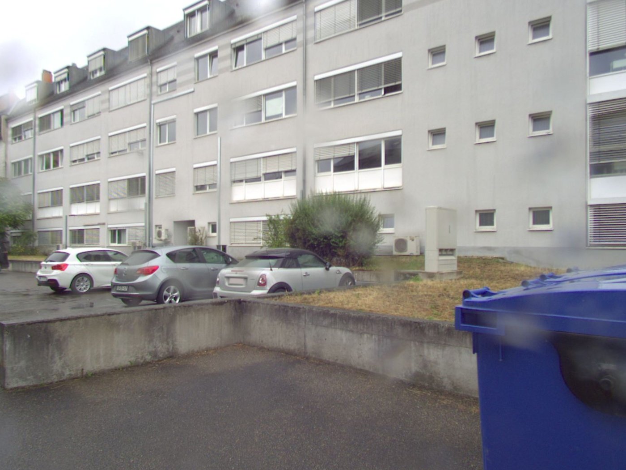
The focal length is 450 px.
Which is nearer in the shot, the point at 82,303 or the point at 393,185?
the point at 82,303

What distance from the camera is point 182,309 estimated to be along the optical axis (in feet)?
34.7

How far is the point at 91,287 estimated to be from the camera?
13.8 meters

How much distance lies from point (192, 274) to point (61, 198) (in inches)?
1096

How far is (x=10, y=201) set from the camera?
33.5 metres

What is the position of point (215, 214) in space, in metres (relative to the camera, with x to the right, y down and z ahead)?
(-5.26, -1.07, 23.65)

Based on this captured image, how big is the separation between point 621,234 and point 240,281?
39.6 ft

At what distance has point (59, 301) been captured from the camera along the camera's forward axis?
1292cm

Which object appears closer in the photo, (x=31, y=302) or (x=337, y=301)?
(x=337, y=301)

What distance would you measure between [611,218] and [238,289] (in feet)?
39.3

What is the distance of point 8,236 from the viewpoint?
125ft

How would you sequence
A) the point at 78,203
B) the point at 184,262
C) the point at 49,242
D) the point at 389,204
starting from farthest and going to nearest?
the point at 49,242, the point at 78,203, the point at 389,204, the point at 184,262

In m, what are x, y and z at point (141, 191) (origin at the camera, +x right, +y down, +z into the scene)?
(-11.33, -2.77, 28.65)

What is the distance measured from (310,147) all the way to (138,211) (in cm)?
1339

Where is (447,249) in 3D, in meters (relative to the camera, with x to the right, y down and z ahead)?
(3.23, 0.34, 11.12)

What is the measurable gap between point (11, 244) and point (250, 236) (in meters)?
28.6

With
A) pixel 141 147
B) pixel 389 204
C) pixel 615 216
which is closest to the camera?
pixel 615 216

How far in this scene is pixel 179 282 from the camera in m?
10.3

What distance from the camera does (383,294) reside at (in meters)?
7.66

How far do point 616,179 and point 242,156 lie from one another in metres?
15.4

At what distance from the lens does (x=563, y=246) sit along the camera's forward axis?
1497 centimetres

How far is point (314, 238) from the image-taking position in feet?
46.4
